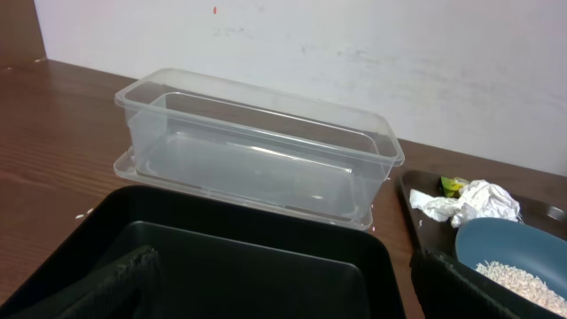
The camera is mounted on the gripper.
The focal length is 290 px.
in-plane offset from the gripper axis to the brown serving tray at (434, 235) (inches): right: 7.6, down: 7.0
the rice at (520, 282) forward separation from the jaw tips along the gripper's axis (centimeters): 15.9
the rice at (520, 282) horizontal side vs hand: right
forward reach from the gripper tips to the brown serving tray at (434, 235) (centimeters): 22.0
